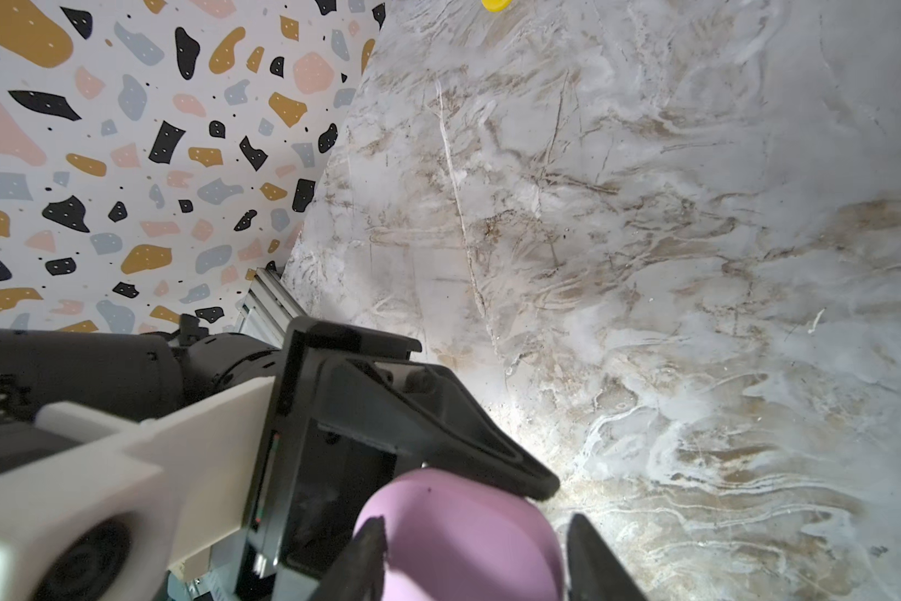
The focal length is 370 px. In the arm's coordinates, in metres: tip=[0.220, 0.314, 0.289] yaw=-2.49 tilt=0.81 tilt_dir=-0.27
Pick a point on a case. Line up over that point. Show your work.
Case: at (471, 569)
Where the gripper would land: (472, 536)
Error right in the picture ≈ 0.000 m
Error up in the picture ≈ -0.007 m
Picture right, in the arm's axes = (cos(yaw), sin(yaw)) = (cos(-2.49), sin(-2.49)) = (-0.795, -0.606)
Picture up, in the arm's axes = (-sin(yaw), cos(yaw)) = (0.606, -0.795)
Move = error right × picture right + error up × picture up = 0.000 × (-0.795, -0.606) + (-0.007) × (0.606, -0.795) = (-0.004, 0.006) m
Goal = tip + move = (0.220, 0.314) + (-0.004, 0.006) = (0.216, 0.320) m
Distance to move = √((-0.004)² + 0.006²) = 0.007 m
Already lined up (within 0.02 m)? 0.007 < 0.02, so yes
